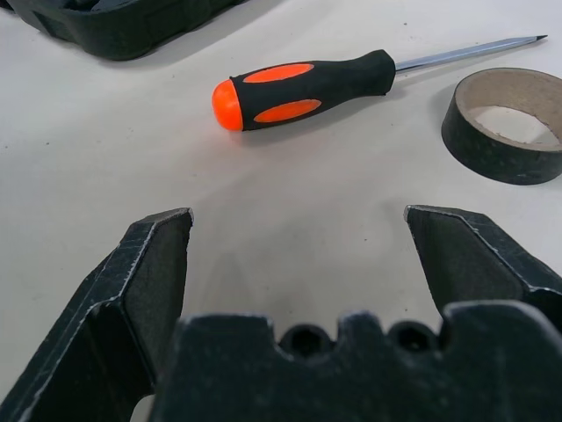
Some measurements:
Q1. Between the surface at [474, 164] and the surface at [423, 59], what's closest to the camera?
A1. The surface at [474, 164].

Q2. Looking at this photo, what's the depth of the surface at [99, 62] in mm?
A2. Roughly 198mm.

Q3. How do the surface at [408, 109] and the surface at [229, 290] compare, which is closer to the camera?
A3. The surface at [229, 290].

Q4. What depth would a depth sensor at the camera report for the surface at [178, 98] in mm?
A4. Roughly 174mm.

